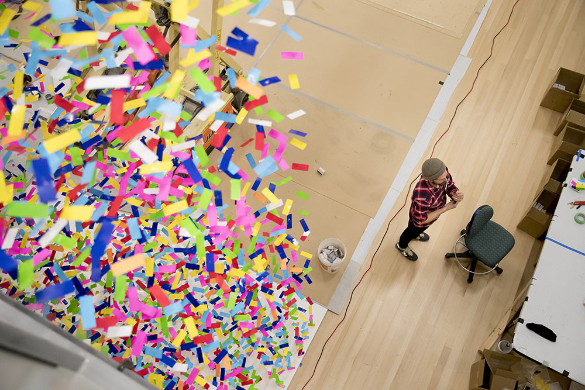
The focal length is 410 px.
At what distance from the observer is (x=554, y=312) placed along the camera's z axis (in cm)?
268

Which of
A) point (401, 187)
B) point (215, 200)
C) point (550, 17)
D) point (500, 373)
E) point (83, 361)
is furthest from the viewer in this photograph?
point (550, 17)

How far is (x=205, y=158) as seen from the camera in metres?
1.89

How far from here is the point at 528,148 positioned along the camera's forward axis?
155 inches

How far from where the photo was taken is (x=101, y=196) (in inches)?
79.6

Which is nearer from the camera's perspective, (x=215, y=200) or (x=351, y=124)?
(x=215, y=200)

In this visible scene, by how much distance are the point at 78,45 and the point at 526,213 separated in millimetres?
3531

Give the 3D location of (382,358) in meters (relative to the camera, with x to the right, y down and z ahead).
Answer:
(0.69, 1.25, 3.12)

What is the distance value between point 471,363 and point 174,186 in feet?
8.46

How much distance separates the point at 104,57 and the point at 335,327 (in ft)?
8.05

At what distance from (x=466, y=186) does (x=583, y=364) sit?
5.46 feet

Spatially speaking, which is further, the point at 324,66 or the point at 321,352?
the point at 324,66

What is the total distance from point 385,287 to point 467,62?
8.52 ft

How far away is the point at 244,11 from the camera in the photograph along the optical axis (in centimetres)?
436

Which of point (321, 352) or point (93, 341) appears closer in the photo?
point (93, 341)

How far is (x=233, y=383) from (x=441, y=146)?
9.11ft

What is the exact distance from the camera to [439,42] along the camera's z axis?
439 cm

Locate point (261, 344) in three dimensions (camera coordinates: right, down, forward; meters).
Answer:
(-0.21, 1.03, 2.80)

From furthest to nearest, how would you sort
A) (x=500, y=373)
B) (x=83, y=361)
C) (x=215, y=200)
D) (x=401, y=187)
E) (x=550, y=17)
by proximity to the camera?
(x=550, y=17)
(x=401, y=187)
(x=500, y=373)
(x=215, y=200)
(x=83, y=361)

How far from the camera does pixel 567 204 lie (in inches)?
120

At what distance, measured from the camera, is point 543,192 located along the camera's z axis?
3.37 m

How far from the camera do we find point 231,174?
1.79 m

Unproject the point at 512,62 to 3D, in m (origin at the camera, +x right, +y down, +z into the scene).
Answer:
(2.34, -1.41, 4.35)
